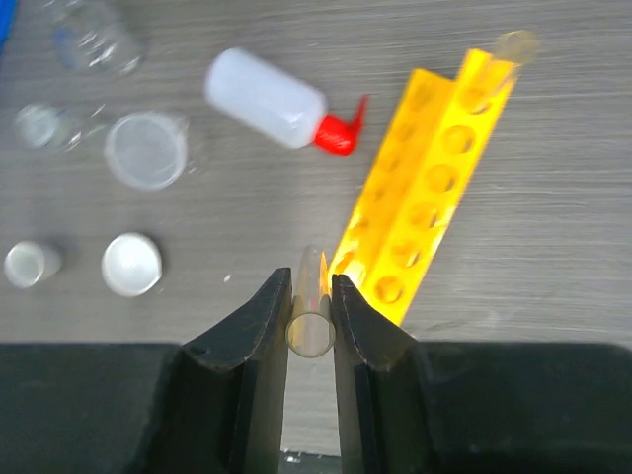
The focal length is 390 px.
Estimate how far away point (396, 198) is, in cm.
36.5
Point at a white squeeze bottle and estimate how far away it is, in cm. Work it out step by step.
Position in the image: (244, 86)
Opposite edges: (206, 75), (356, 133)
Apparent size = sqrt((356 - 206)^2 + (133 - 75)^2) = 161 px
Real size ≈ 14.9 cm
Distance = focal length * real size / apparent size = 390 * 14.9 / 161 = 36.1 cm
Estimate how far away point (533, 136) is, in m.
0.37
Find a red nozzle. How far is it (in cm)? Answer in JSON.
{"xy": [337, 137], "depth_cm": 35.3}
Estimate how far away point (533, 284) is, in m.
0.38
